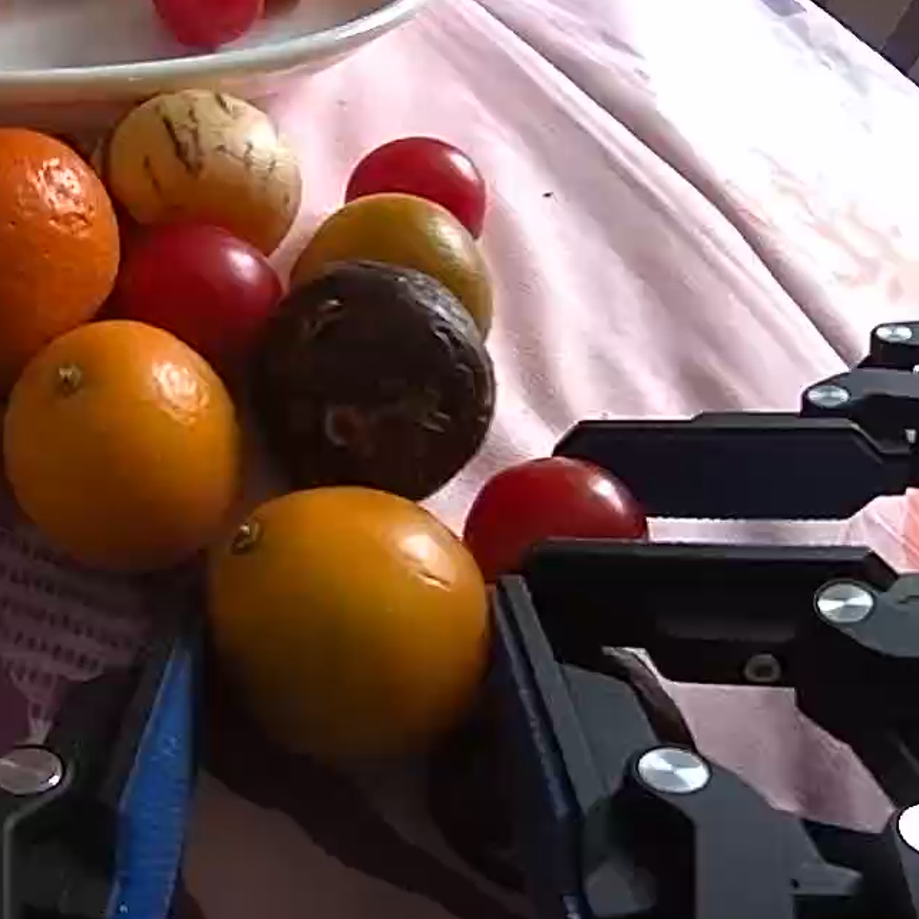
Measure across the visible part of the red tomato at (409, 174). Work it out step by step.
Actual size ≈ 2.8 cm
Edges: (361, 161), (486, 196)
Size in the image = sqrt((486 - 361)^2 + (196 - 161)^2) = 130 px
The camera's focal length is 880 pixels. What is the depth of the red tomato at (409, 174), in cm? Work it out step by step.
Depth = focal length * actual size / size in the image = 880 * 2.8 / 130 = 19.0 cm
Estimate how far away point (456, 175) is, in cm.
18.4
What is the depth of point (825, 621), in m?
0.093
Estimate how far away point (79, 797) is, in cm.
7.6
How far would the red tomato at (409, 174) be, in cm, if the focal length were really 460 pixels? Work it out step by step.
Depth = focal length * actual size / size in the image = 460 * 2.8 / 130 = 9.9 cm
